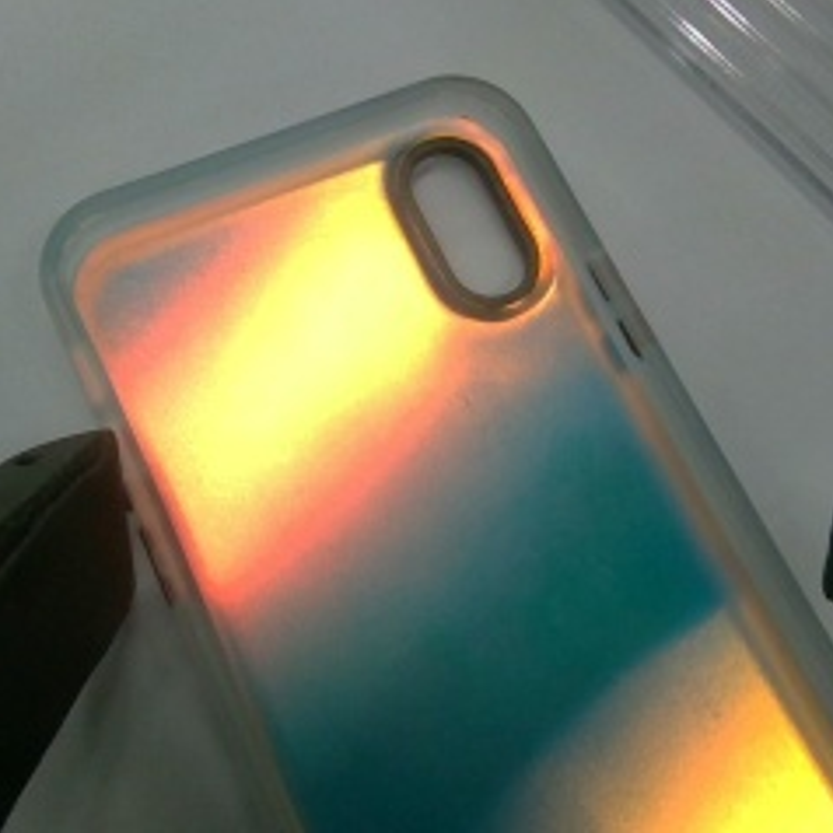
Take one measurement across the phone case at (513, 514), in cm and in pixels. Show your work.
Real span ≈ 7.9 cm
Endpoints: (228, 680), (695, 410)
Apparent span = √((695 − 228)² + (680 − 410)²) = 539 px
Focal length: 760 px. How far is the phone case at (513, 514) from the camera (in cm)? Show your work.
Depth = focal length × real span / apparent span = 760 × 7.9 / 539 = 11.1 cm
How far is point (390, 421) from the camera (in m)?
0.111
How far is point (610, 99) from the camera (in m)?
0.134
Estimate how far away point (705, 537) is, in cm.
11.2
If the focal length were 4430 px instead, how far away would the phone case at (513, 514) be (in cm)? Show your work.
Depth = focal length × real span / apparent span = 4430 × 7.9 / 539 = 64.9 cm
